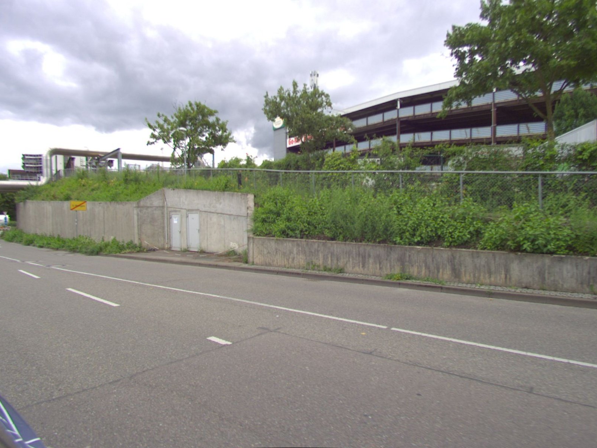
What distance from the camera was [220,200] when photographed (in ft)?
55.8

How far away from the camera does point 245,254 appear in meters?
15.4

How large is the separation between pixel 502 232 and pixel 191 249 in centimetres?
1407

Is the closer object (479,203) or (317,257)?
(479,203)

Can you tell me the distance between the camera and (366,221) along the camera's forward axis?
426 inches

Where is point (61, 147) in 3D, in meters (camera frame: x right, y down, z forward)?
(-26.68, -8.36, 41.70)

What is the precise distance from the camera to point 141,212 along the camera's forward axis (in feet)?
65.3

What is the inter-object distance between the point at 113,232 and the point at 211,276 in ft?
46.9

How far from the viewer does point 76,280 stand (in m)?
9.75

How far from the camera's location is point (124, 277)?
1038 centimetres

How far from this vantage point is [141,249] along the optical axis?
770 inches

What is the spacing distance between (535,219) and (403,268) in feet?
10.4

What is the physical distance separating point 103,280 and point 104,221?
48.0 feet

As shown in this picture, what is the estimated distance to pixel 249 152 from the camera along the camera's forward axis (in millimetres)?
24624

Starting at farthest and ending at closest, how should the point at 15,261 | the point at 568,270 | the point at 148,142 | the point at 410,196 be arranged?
the point at 148,142
the point at 15,261
the point at 410,196
the point at 568,270

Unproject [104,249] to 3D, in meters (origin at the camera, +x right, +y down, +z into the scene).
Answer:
(-10.25, 1.32, 19.64)

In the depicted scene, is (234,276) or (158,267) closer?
(234,276)

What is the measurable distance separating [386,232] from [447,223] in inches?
63.2

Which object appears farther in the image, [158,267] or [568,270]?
[158,267]

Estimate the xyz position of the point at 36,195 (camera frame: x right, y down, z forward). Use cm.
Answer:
(-2506, -268, 3557)

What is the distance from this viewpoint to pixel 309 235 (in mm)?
11990

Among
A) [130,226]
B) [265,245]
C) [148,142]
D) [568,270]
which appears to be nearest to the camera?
[568,270]

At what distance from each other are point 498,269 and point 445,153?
237 inches
